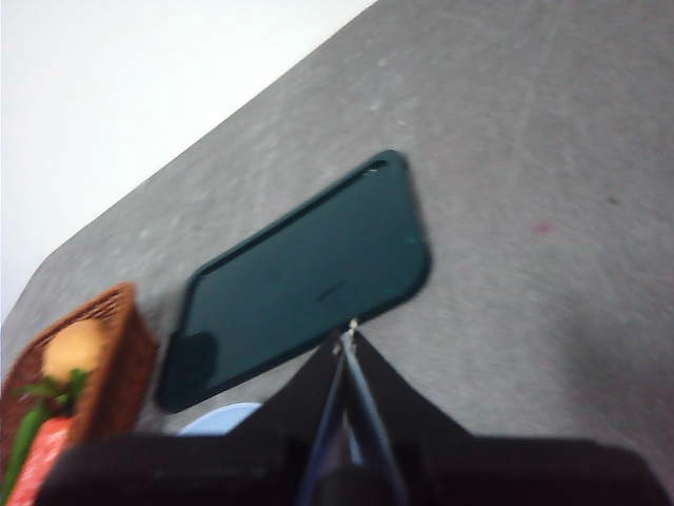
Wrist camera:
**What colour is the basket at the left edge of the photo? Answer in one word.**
Brown

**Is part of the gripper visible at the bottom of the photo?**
Yes, part of the gripper is visible at the bottom.

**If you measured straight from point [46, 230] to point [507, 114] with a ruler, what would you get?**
94.3 cm.

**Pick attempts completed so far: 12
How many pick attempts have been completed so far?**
12 pick attempts

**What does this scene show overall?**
A tilted view from a gripper shows a grey, speckled surface with a dark, flat, rounded-corner object lying on it. At the lower left is a brown basket holding several food-like items, and a pale round item is partly hidden behind the gripper. A plain white area fills the upper left corner.

